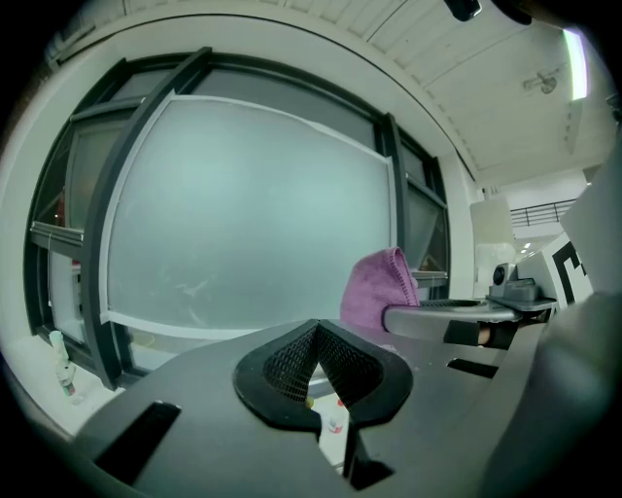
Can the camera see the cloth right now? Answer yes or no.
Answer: yes
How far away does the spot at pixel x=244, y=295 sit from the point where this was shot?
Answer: roughly 0.597 m
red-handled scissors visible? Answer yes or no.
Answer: no
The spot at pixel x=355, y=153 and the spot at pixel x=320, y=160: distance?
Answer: roughly 0.316 m
